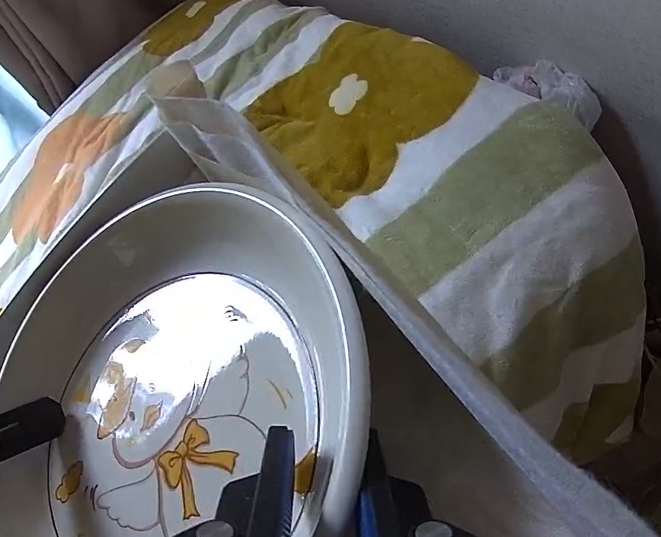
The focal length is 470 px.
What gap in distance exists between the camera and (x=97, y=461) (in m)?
0.16

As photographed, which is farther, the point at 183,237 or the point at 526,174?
the point at 526,174

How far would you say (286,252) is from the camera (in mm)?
149

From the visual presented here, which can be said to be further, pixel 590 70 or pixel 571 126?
pixel 590 70

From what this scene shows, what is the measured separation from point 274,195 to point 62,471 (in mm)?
141

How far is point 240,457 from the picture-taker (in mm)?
136

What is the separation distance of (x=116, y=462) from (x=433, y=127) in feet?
1.21

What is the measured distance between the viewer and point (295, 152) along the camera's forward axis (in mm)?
474

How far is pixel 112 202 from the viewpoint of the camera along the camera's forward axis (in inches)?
7.70

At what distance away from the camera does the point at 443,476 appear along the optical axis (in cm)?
11.4

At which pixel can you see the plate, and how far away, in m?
(180,247), 0.183 m

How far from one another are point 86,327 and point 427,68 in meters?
0.40

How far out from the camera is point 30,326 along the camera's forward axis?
7.16 inches

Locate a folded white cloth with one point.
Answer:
(470, 354)

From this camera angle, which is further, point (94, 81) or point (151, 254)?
point (94, 81)

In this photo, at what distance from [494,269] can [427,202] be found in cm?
8.2

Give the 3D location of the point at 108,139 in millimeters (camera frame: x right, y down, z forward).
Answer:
(-351, -215, 673)

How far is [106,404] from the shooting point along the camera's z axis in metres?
0.17

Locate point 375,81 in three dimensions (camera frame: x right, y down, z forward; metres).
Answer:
(0.047, -0.198, 0.466)
